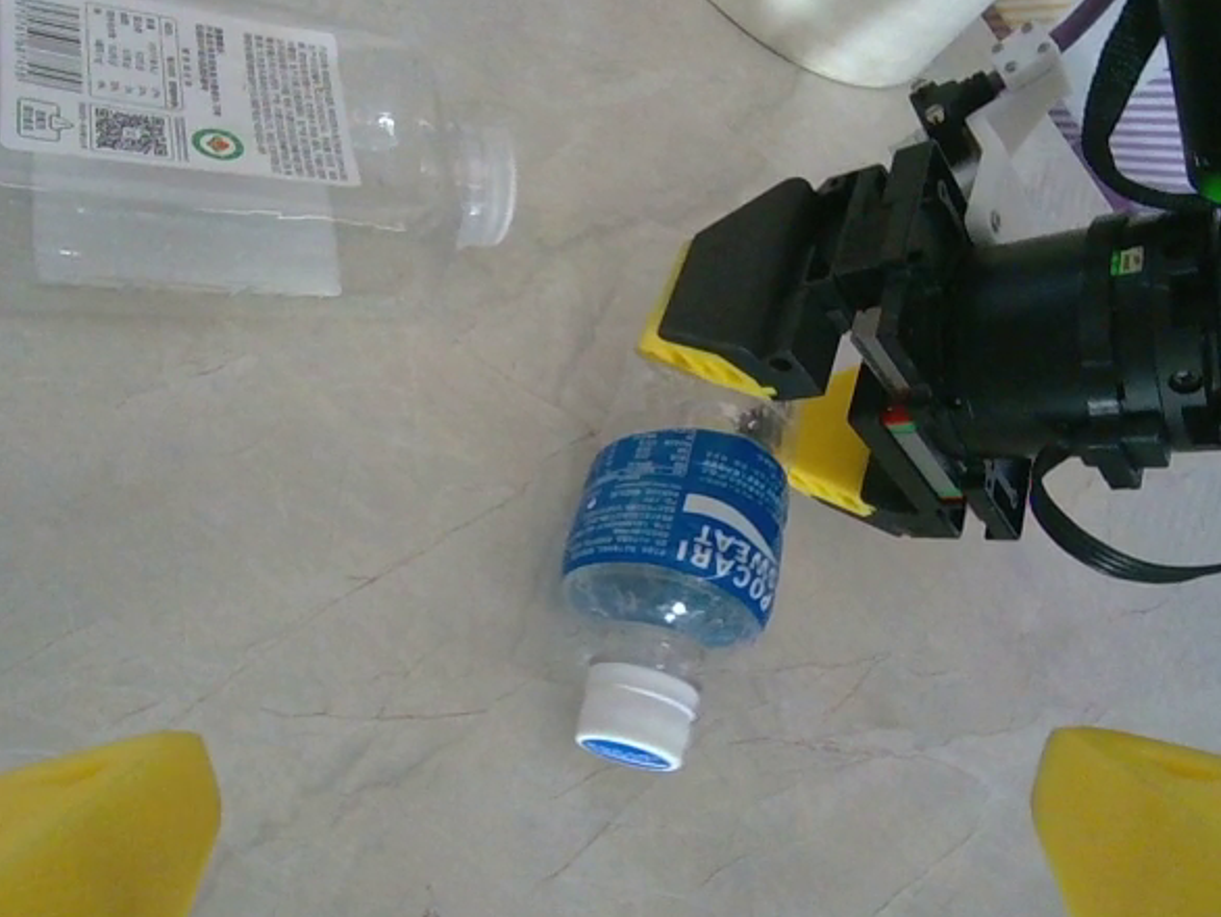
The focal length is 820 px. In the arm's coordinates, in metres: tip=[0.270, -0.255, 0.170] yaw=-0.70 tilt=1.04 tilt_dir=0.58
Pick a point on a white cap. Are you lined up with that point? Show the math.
White cap: pixel (636, 722)
Where the gripper would land if lowered vertically: (364, 860)
Gap right in the image ≈ 0.059 m
Gap up in the image ≈ 0.033 m
Image right, in the arm's axes = (cos(yaw), sin(yaw)) = (cos(-0.70), sin(-0.70)) = (0.765, -0.644)
Image up, in the arm's axes = (-sin(yaw), cos(yaw)) = (0.644, 0.765)
Move = gap right × image right + gap up × image up = 0.059 × (0.765, -0.644) + 0.033 × (0.644, 0.765) = (0.066, -0.013) m
Target = tip + move = (0.270, -0.255) + (0.066, -0.013) = (0.336, -0.268) m
Length of the move = √(0.066² + (-0.013)²) = 0.067 m
Lined up (within 0.02 m)? 0.067 ≥ 0.02, so no
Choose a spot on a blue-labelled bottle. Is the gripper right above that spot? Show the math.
Blue-labelled bottle: pixel (674, 547)
Where the gripper would land if lowered vertically: (364, 860)
Gap right in the image ≈ 0.057 m
Gap up in the image ≈ 0.073 m
Image right, in the arm's axes = (cos(yaw), sin(yaw)) = (cos(-0.70), sin(-0.70)) = (0.765, -0.644)
Image up, in the arm's axes = (-sin(yaw), cos(yaw)) = (0.644, 0.765)
Move = gap right × image right + gap up × image up = 0.057 × (0.765, -0.644) + 0.073 × (0.644, 0.765) = (0.091, 0.019) m
Target = tip + move = (0.270, -0.255) + (0.091, 0.019) = (0.361, -0.236) m
Length of the move = √(0.091² + 0.019²) = 0.093 m
Lined up (within 0.02 m)? 0.093 ≥ 0.02, so no
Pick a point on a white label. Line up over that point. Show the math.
White label: pixel (113, 76)
Where the gripper would land if lowered vertically: (364, 860)
Gap right in the image ≈ -0.104 m
Gap up in the image ≈ 0.181 m
Image right, in the arm's axes = (cos(yaw), sin(yaw)) = (cos(-0.70), sin(-0.70)) = (0.765, -0.644)
Image up, in the arm's axes = (-sin(yaw), cos(yaw)) = (0.644, 0.765)
Move = gap right × image right + gap up × image up = -0.104 × (0.765, -0.644) + 0.181 × (0.644, 0.765) = (0.037, 0.205) m
Target = tip + move = (0.270, -0.255) + (0.037, 0.205) = (0.307, -0.050) m
Length of the move = √(0.037² + 0.205²) = 0.208 m
Already lined up (within 0.02 m)? 0.208 ≥ 0.02, so no
